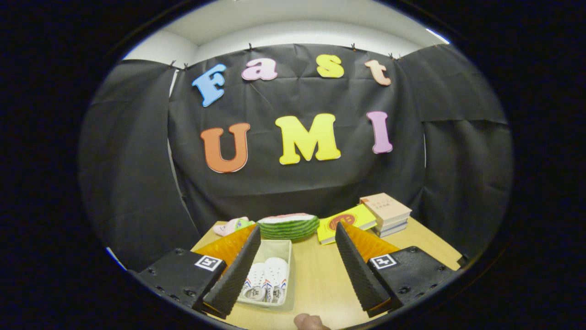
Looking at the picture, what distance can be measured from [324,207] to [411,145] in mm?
783

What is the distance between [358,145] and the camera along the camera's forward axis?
2.656 feet

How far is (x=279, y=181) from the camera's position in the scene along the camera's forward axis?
82.2cm

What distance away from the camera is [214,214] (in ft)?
2.775

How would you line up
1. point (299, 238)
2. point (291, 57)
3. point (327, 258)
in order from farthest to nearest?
point (291, 57) → point (299, 238) → point (327, 258)

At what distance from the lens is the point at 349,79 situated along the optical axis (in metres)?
0.754

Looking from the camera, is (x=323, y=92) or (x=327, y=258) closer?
(x=327, y=258)

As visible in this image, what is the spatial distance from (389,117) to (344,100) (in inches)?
13.27

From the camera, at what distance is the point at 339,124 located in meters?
0.800

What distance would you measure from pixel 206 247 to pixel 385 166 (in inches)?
39.23

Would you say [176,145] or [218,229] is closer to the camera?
[218,229]

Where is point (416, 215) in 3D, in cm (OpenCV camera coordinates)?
(100.5, 46.6, 85.3)

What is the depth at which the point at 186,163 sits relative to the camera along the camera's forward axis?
0.767 m

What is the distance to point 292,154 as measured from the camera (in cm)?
80.9

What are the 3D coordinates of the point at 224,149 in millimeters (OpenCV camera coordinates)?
(-431, -119, 789)

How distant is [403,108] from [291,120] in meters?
0.804

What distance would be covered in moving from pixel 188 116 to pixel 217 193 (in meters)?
0.632

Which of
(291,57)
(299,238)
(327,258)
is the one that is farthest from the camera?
(291,57)

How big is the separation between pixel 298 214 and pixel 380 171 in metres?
0.606

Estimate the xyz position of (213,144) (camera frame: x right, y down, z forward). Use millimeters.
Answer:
(-506, -154, 781)

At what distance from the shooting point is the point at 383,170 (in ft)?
2.755

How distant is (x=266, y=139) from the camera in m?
0.793

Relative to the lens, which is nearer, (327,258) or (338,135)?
(327,258)
